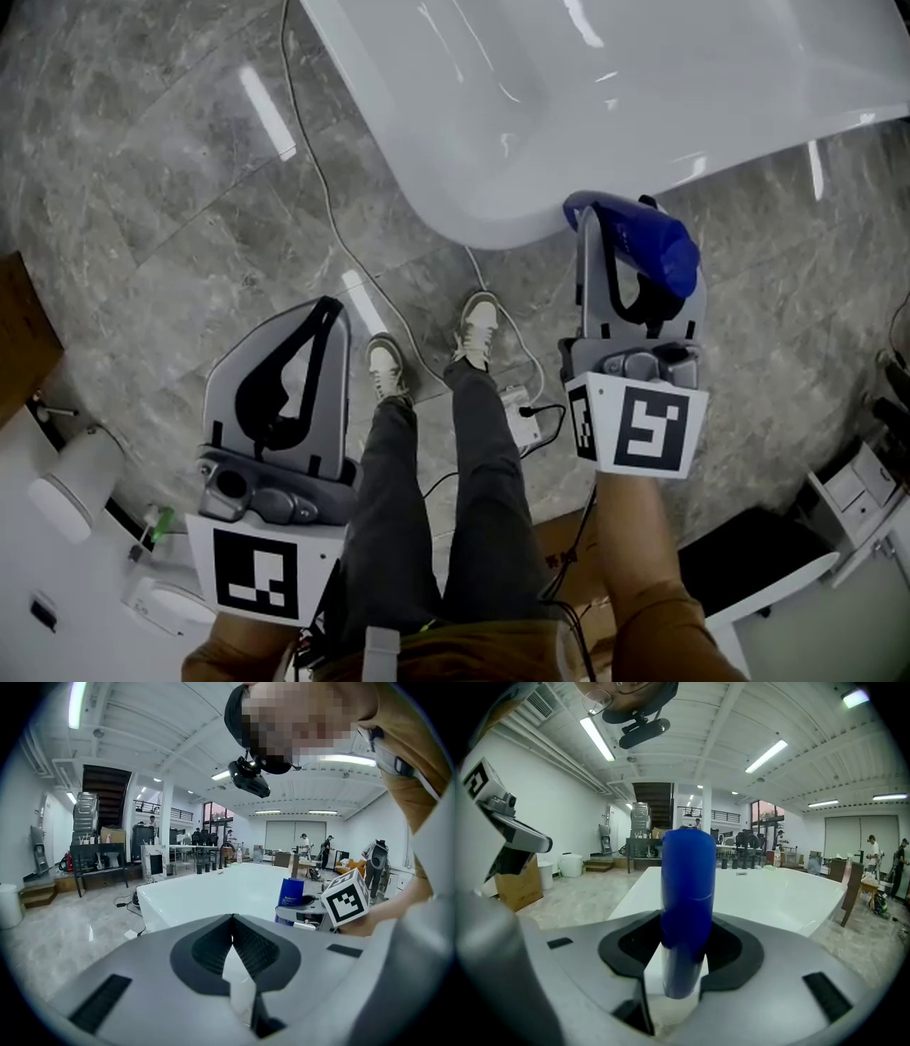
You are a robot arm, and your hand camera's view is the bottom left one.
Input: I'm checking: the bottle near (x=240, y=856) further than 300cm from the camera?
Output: Nope
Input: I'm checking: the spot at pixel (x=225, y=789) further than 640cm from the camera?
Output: Nope
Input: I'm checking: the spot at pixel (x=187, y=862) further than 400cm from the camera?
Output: Nope
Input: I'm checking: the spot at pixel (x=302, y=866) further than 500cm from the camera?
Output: Nope
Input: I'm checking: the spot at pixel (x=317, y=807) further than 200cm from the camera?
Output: Yep
